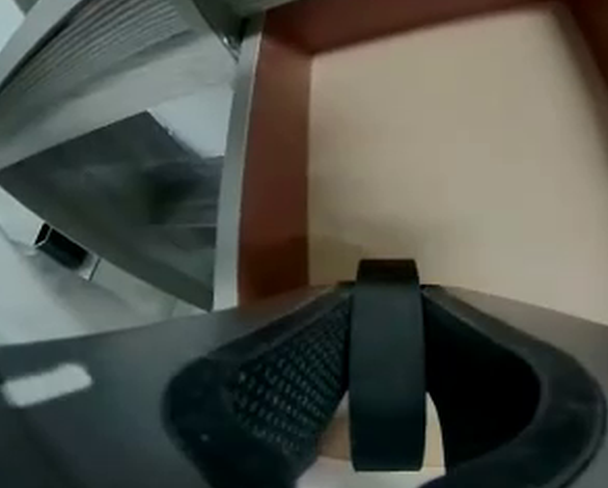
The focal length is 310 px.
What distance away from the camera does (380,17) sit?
0.142 meters

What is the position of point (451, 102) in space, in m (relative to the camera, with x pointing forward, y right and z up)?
(0.138, 0.075, 0.070)

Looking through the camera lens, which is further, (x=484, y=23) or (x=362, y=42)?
(x=362, y=42)

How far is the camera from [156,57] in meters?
0.156

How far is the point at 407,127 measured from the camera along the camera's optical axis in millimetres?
151

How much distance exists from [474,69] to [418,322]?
0.130 metres

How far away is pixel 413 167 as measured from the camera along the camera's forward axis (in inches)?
5.89

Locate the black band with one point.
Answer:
(387,358)

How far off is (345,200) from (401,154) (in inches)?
1.55

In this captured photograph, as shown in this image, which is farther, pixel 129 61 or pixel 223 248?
pixel 129 61

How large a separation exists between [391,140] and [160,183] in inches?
24.85

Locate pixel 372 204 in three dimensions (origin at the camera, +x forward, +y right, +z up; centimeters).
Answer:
(16.1, 3.5, 2.0)

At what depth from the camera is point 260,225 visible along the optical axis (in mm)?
147

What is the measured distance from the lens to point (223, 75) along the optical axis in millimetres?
161

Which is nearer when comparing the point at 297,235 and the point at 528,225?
the point at 528,225

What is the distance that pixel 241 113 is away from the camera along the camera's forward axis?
0.140 metres

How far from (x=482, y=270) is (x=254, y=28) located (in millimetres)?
169

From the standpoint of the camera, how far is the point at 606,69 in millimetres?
86
